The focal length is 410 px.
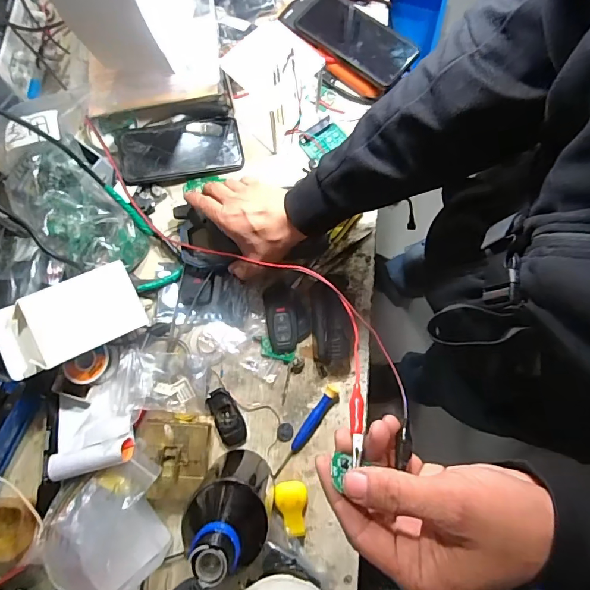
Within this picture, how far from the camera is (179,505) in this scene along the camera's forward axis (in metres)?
0.494

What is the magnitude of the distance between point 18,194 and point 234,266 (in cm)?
26.0

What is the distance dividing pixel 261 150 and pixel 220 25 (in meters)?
0.191

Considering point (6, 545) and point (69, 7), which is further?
point (6, 545)

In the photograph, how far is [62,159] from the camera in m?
0.456

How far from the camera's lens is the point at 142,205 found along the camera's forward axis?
1.740 ft

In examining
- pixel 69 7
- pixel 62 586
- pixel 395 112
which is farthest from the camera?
pixel 62 586

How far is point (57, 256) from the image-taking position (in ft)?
1.550

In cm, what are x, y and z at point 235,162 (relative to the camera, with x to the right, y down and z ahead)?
(-8.1, -18.1, 54.5)

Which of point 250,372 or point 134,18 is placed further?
point 250,372

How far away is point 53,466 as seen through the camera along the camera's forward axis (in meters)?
0.461

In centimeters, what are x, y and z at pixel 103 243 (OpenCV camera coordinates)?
(-23.3, -6.3, 49.3)

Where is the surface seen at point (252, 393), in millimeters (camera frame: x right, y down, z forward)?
(-54, 119, 520)

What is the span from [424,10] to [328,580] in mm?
1560

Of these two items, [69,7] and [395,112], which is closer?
[395,112]

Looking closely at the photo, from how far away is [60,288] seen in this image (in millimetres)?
453

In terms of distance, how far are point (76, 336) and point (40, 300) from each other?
0.054m

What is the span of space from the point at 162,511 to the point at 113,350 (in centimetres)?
19.4

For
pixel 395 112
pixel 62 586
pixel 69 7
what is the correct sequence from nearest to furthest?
pixel 395 112, pixel 69 7, pixel 62 586

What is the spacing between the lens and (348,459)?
0.259 metres

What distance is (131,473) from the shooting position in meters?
0.462

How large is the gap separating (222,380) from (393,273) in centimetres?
69.9

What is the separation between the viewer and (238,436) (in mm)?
509
